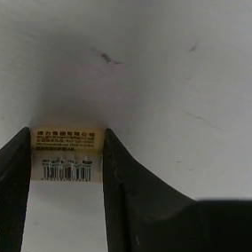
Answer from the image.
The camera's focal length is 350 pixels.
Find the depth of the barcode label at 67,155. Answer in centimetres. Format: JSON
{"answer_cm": 14.7}
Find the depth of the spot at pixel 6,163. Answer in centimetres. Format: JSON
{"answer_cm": 10.0}
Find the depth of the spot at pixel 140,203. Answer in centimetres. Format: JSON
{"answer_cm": 7.5}
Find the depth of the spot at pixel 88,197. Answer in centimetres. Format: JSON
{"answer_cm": 17.9}
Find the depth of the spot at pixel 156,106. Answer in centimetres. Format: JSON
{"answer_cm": 14.0}
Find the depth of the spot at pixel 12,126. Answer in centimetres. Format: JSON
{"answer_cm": 14.6}
